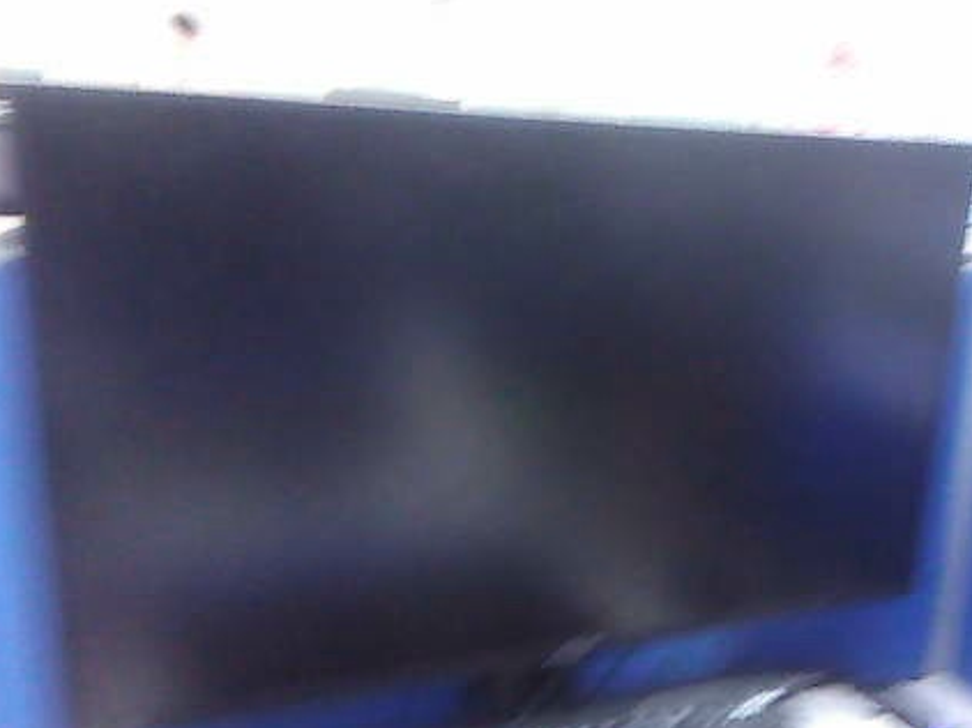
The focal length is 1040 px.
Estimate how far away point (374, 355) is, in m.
0.581
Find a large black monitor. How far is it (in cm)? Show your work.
Pixel: (418, 390)
Endpoints: (463, 670), (494, 118)
Size in pixels = √((494 − 463)² + (670 − 118)²) = 553 px
Physical size ≈ 34.3 cm
Depth = focal length × physical size / size in pixels = 1040 × 34.3 / 553 = 64.5 cm
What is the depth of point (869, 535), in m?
0.795
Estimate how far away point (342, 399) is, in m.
0.580
